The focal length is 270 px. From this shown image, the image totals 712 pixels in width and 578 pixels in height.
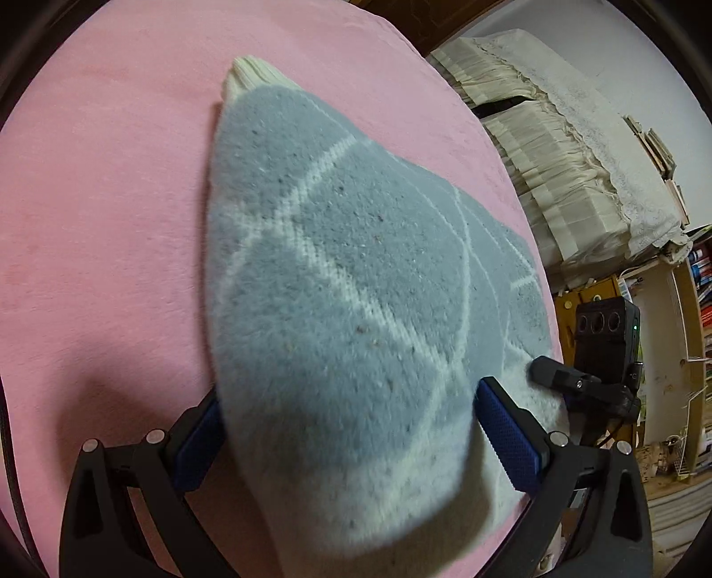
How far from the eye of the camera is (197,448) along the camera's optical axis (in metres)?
0.070

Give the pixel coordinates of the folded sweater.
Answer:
(356, 285)

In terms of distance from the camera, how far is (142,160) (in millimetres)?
103

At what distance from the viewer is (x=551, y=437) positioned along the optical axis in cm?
6.4

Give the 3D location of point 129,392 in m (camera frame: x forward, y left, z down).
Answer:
(0.077, 0.091, 0.037)

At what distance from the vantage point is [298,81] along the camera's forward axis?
0.212 m

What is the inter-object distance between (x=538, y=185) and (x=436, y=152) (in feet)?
2.555

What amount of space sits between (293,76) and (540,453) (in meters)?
0.342

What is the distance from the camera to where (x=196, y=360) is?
98mm

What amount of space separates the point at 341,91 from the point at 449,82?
4.540ft

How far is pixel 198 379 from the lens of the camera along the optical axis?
0.314 ft

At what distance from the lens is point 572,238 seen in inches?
28.10

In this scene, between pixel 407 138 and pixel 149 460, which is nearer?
pixel 149 460

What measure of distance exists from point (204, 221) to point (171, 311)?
1.92 inches

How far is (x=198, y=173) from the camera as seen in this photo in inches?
4.88

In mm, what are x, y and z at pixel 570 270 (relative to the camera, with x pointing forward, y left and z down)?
(820, -839, -122)

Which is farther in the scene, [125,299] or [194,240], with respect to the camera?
[194,240]

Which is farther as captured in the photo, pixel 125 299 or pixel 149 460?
pixel 125 299
